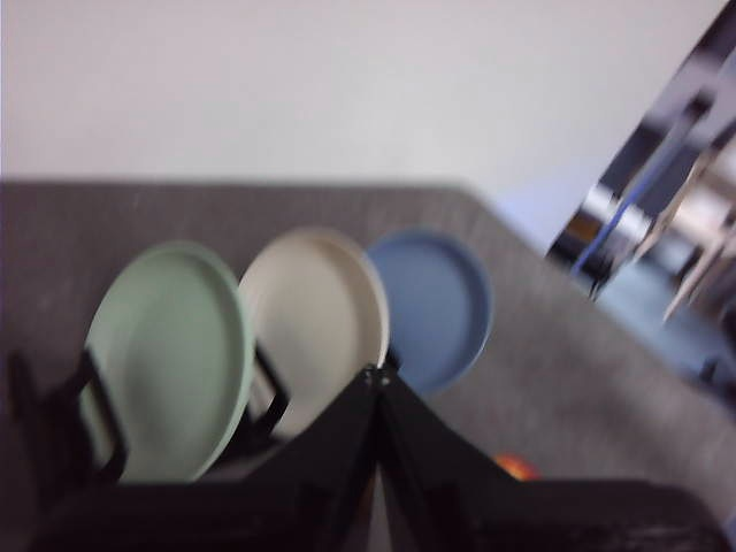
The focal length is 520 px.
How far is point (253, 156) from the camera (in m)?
0.842
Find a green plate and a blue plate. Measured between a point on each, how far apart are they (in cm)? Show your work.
Green plate: at (169, 339), depth ≈ 44.7 cm
Blue plate: at (435, 281), depth ≈ 61.6 cm
Gap in the image plane ≈ 25.1 cm
Depth gap = 61.6 − 44.7 = 16.9 cm
Total distance = √(gap in the image plane² + depth gap²) = √(25.1² + 16.9²) = 30.3 cm
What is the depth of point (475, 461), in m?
0.085
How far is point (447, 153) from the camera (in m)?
1.085
